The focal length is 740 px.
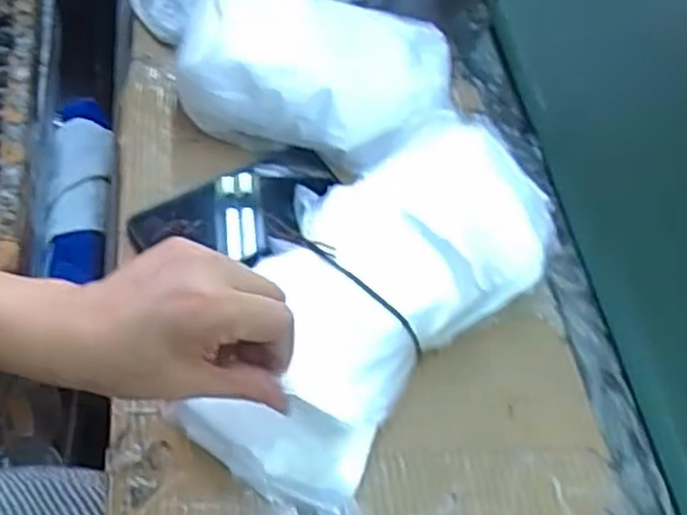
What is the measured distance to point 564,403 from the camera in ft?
1.71

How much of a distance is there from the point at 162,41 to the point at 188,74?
0.14m

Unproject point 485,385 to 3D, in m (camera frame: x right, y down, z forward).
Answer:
(0.096, 0.088, 0.518)

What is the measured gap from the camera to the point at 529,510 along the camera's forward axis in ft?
1.55

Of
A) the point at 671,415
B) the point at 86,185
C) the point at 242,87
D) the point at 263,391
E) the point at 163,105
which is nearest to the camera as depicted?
the point at 263,391

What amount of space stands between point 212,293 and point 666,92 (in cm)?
70.4

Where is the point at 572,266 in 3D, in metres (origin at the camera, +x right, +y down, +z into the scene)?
(0.176, 0.007, 0.593)

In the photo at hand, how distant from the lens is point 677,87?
0.87 metres

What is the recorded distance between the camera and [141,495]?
0.43 m

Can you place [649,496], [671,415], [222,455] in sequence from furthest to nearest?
[671,415] > [649,496] > [222,455]

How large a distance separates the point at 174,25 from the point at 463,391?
1.370 feet

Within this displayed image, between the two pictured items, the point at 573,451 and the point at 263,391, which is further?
the point at 573,451

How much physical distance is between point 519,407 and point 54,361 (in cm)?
31.3

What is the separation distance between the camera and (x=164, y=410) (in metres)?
0.46

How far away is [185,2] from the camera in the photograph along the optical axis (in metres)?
0.67

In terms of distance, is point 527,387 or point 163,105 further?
point 163,105

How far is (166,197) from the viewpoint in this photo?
568 mm

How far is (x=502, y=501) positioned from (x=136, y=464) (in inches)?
9.04

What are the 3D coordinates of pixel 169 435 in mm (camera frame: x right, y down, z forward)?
(-110, 112, 454)

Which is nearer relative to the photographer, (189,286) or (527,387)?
(189,286)

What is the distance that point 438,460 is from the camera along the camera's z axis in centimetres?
48.1

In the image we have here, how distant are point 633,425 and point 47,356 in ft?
1.28

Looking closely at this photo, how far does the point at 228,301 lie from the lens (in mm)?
335
